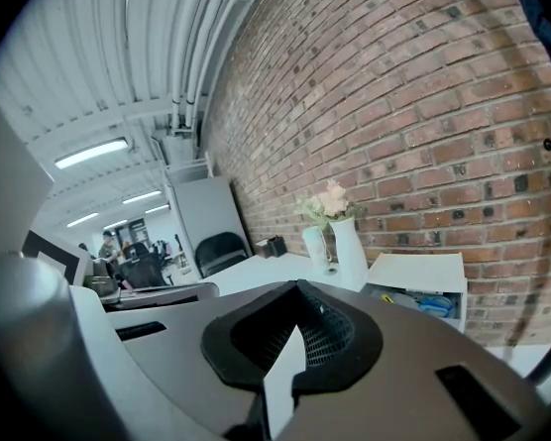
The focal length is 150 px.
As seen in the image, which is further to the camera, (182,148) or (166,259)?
(166,259)

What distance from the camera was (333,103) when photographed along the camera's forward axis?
0.403 metres

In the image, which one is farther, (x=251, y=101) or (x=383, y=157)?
(x=251, y=101)

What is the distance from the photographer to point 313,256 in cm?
61.8

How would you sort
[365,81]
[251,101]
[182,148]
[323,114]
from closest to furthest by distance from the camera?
[365,81], [323,114], [251,101], [182,148]

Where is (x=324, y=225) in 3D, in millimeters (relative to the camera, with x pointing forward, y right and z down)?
(440, 149, 16)

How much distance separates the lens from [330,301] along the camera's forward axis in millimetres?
77

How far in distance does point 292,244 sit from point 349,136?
67.5cm

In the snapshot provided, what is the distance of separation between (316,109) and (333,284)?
65.9 cm

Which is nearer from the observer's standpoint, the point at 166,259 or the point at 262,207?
the point at 262,207

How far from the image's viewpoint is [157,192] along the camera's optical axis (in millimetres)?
3414

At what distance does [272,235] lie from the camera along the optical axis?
111.4cm

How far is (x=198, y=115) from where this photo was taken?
1.835 m

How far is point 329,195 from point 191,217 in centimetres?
118.5

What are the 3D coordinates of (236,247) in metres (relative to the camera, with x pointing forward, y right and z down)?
(1.363, -0.359, 0.245)

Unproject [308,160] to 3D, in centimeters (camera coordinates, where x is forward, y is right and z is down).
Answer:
(59.1, 13.8, -25.7)

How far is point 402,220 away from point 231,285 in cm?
83.1

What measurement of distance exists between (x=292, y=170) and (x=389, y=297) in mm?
635

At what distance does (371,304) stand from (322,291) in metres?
0.031

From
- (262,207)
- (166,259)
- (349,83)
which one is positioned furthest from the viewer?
(166,259)

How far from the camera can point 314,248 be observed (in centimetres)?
60.1

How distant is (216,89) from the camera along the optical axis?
120.9 centimetres

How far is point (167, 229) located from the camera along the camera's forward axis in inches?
168.75
